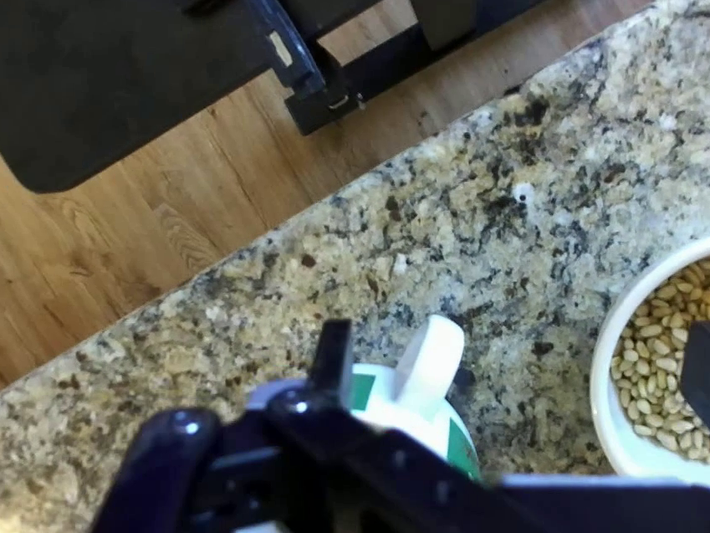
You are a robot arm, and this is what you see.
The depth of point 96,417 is 0.359m.
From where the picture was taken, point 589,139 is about 0.292m away.
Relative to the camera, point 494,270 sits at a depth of 0.310m.
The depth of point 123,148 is 0.378m.
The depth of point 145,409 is 0.354m.
